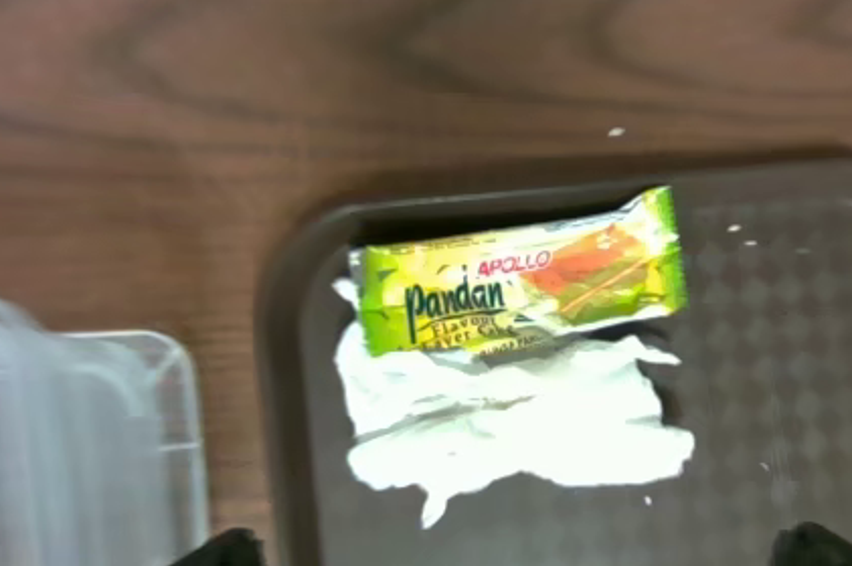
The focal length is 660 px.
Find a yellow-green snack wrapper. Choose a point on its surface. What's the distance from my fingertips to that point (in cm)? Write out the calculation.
Where the fingertips would meet: at (509, 561), depth ≈ 9.5 cm
Yellow-green snack wrapper: at (482, 294), depth ≈ 27.2 cm
Forward = object depth - fingertip depth = 27.2 - 9.5 = 17.7 cm
Right of the fingertips ≈ -1.3 cm
Down from the fingertips ≈ -4.8 cm
Total distance = √(forward² + right² + down²) = √(17.7² + (-1.3)² + (-4.8)²) = 18.4 cm
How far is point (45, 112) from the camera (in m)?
0.266
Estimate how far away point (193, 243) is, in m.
0.269
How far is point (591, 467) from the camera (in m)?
0.277
